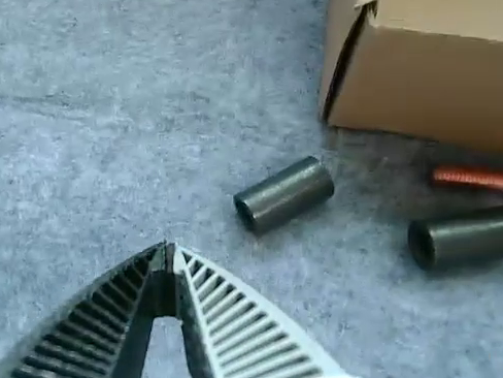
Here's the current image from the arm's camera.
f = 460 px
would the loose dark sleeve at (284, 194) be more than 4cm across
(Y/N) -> N
